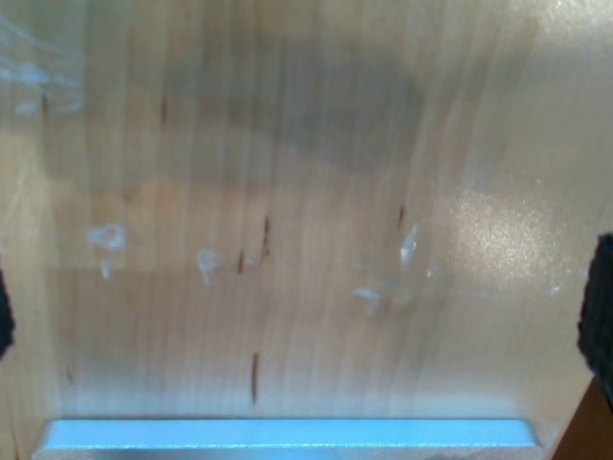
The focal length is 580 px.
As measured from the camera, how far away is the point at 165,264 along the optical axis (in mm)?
127

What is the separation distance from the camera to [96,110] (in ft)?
0.355

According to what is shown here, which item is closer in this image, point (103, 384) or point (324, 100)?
point (324, 100)

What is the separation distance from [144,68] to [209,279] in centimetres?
4.8

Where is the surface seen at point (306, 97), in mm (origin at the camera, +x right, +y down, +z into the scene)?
(-1, -25, 112)

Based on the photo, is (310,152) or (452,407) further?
(452,407)

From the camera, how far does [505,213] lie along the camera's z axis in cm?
13.0

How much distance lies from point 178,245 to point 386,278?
0.048 m

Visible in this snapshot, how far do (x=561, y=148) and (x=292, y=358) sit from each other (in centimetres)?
7.9

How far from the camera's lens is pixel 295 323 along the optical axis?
139mm

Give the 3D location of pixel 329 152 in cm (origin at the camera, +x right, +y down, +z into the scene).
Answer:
(0.3, -1.5, 11.8)

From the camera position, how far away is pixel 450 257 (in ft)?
0.442

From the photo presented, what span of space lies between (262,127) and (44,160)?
0.042 meters

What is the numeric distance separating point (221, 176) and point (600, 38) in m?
0.078

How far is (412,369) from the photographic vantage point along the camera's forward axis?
151 mm

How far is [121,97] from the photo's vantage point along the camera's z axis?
4.24 inches

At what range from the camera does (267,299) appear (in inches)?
5.30

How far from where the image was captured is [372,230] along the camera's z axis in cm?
12.9

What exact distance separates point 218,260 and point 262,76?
0.137 ft

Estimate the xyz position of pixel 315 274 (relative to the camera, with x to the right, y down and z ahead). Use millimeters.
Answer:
(1, 11, 133)
